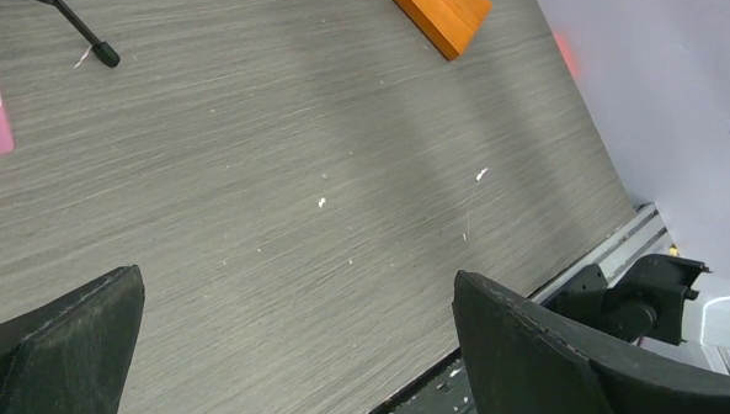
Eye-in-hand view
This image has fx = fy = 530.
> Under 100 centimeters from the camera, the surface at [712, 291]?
yes
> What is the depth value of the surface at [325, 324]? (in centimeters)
Its depth is about 47.6 centimeters.
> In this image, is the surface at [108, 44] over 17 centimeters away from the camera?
yes
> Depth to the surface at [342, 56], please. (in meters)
The camera is 0.573 meters from the surface at [342, 56].
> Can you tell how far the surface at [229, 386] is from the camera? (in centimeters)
41.0 centimeters, roughly.
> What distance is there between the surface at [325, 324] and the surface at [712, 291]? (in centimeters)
About 36.5 centimeters.
